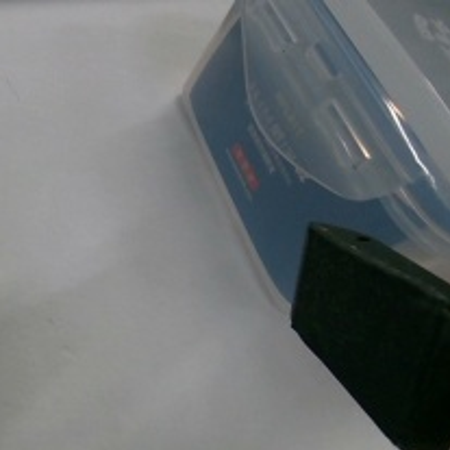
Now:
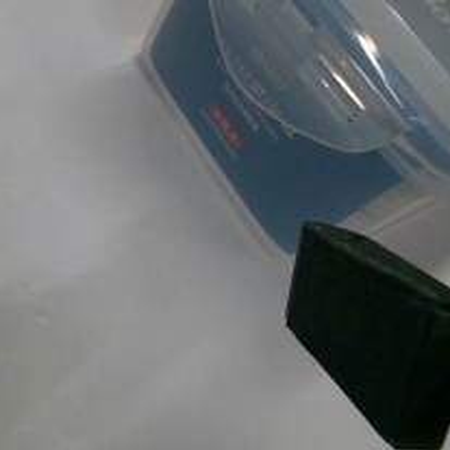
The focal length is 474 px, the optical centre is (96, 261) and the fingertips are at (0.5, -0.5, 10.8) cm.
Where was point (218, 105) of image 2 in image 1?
[241, 146]
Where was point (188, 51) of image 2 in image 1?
[221, 93]
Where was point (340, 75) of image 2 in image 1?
[350, 122]
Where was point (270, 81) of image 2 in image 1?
[289, 126]
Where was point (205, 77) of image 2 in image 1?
[233, 119]
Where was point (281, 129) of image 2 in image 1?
[295, 173]
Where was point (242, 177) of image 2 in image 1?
[254, 218]
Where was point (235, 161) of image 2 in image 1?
[250, 202]
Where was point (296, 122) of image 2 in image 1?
[307, 167]
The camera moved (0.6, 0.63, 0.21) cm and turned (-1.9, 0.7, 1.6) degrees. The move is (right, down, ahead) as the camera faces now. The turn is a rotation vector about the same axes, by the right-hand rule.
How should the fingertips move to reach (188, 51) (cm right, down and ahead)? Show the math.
Match in image 1: (221, 93)
Lens distortion: small, but there's too little parallax to triangulate reliably
Depth ≈ 17.3 cm
Right of the camera = (x - centre x) · depth / focal length = (188 - 96) · 17.3 / 474 = 3.4 cm
Down from the camera = (y - centre y) · depth / focal length = (51 - 261) · 17.3 / 474 = -7.7 cm
Offset = (right, down, depth) - fingertips = (3.4, -7.7, 17.3) - (0.5, -0.5, 10.8) = (2.9, -7.2, 6.5) cm
Would the fingertips close on that exact spot? no
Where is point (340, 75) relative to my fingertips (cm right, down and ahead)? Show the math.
Match in image 1: (350, 122)
Lens distortion: small
Corrected for the turn = (350, 122) rotated by (1.9, -0.7, -1.6) degrees = (341, 99)
Parallax in y = 99 - 75 = 24 px
Pixels from centre = 99 - 261 = -162 px
Depth = (focal length · move down - pixels from centre · move ahead) / parallax = (474 · 0.63 - (-162) · 0.21) / 24 = (298.62 - (-34.02)) / 24 = 332.64 / 24 = 13.9 cm
Right of the camera = (x - centre x) · depth / focal length = (340 - 96) · 13.9 / 474 = 7.2 cm
Down from the camera = (y - centre y) · depth / focal length = (75 - 261) · 13.9 / 474 = -5.5 cm
Offset = (right, down, depth) - fingertips = (7.2, -5.5, 13.9) - (0.5, -0.5, 10.8) = (6.7, -5.0, 3.1) cm
Would the fingertips close on that exact spot? no
